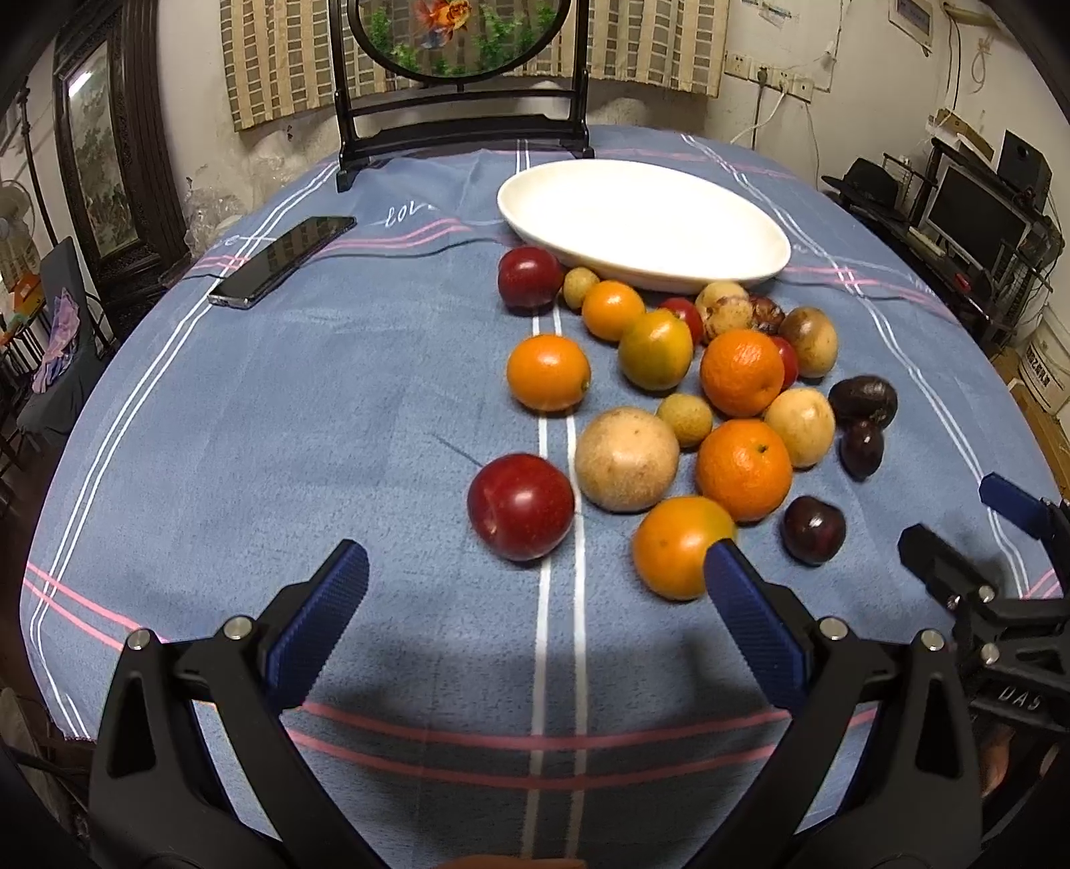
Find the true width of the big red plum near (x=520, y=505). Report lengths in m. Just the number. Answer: 0.037
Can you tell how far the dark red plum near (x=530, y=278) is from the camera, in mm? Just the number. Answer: 232
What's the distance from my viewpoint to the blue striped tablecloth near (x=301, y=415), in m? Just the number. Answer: 0.197
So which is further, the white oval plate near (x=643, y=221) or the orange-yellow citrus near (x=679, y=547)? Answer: white oval plate
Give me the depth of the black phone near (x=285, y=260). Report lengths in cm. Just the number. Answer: 30.1
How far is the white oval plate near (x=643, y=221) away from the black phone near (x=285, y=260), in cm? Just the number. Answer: 32.9
